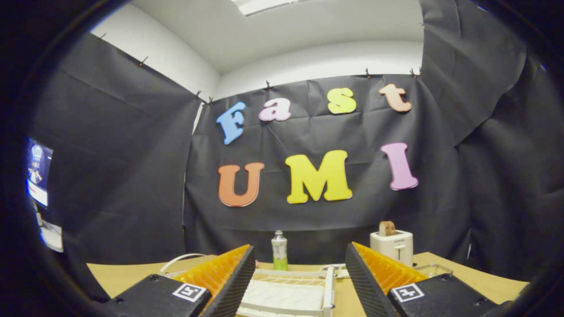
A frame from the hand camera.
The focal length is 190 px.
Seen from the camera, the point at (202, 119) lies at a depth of 1366 millimeters.
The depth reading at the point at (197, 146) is 1238 millimeters.
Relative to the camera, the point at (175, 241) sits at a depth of 854 millimeters.
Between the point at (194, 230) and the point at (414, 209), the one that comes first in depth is the point at (414, 209).
